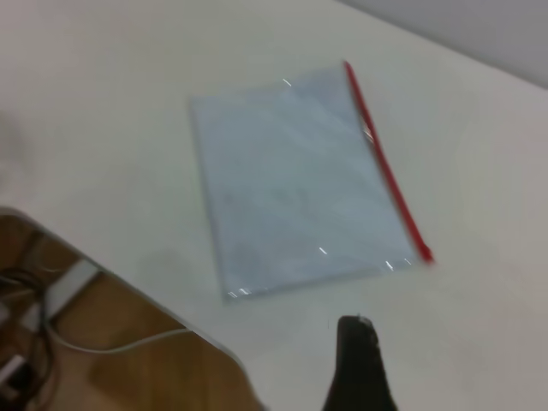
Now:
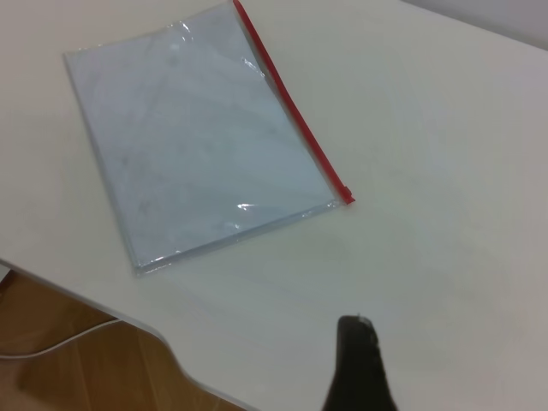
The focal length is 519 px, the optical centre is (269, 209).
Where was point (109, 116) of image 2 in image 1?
[220, 156]
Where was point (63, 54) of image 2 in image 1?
[189, 95]
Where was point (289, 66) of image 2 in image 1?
[387, 128]
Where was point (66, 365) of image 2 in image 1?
[134, 365]
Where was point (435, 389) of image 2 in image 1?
out of view
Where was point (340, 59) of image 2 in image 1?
[436, 127]
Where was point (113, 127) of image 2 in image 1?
[222, 165]
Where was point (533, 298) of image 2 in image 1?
out of view
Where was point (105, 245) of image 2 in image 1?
[203, 270]
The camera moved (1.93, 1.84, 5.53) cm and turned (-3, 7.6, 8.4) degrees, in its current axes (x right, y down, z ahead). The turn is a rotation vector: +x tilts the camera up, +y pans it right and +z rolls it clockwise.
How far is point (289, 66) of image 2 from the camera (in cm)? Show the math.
Same point in image 1: (387, 128)
Lens distortion: small
With the camera's turn undone = (387, 128) rotated by (3, -7.6, -8.4) degrees = (303, 91)
Shift in y = 91 - 66 = 25 px
Pixels from centre = 91 - 209 = -118 px
Depth = (focal length * move down - pixels from centre * move ahead) / shift = (519 * 1.84 - (-118) * 5.53) / 25 = (954.96 - (-652.54)) / 25 = 1607.5 / 25 = 64.3 cm
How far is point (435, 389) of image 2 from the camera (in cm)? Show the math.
Same point in image 1: out of view, so can't triangulate
Depth ≈ 46.1 cm
